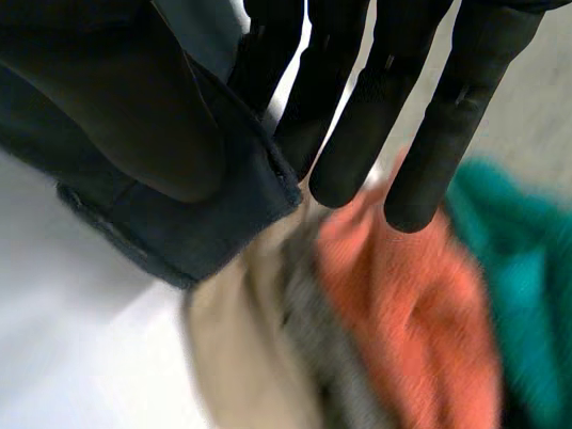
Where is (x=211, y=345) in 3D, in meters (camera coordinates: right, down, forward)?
(-0.041, 0.073, 0.233)

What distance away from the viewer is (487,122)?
0.579 metres

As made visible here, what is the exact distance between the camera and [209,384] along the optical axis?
0.233m

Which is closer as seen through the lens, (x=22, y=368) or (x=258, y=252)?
(x=22, y=368)

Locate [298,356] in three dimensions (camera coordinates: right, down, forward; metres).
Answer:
(0.007, 0.085, 0.251)

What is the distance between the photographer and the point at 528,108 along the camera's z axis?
55.3 centimetres

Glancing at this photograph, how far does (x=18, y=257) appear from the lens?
0.168 meters

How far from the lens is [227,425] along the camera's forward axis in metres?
0.237

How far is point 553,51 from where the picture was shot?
1.706 ft

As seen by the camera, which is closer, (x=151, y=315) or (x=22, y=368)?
(x=22, y=368)

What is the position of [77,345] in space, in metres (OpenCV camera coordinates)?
(-0.090, 0.056, 0.179)

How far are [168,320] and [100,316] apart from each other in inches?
1.55

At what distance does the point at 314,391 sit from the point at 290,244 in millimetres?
90

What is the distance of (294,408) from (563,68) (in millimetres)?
526

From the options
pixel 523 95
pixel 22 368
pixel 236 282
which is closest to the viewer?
pixel 22 368

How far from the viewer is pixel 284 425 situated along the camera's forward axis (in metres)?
0.251

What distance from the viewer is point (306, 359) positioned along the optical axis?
0.250 m

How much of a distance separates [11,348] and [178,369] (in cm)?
8.5

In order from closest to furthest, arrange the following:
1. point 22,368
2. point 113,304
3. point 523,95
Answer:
point 22,368
point 113,304
point 523,95

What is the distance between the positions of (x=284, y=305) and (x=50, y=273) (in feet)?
0.415

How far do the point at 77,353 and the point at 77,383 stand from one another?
0.48 inches

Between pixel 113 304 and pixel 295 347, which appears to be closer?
pixel 113 304

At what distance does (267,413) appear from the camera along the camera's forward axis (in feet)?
0.810
